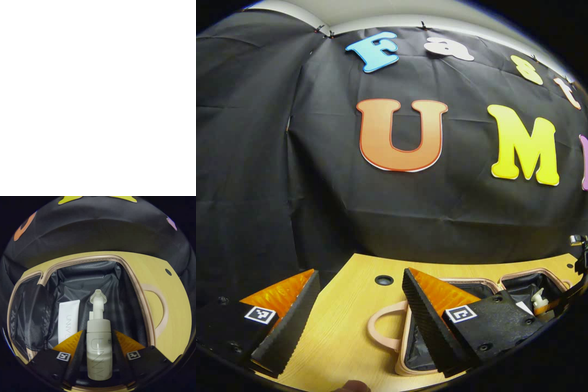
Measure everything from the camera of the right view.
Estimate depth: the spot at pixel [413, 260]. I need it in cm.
55.1 centimeters, roughly.
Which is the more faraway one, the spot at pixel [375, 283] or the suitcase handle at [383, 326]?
It's the spot at pixel [375, 283].
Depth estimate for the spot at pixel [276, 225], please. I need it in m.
Its depth is about 0.462 meters.
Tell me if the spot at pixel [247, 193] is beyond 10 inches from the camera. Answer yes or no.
yes
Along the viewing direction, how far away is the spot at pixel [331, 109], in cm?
Around 50.9 centimeters.
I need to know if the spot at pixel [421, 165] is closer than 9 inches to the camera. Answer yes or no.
no
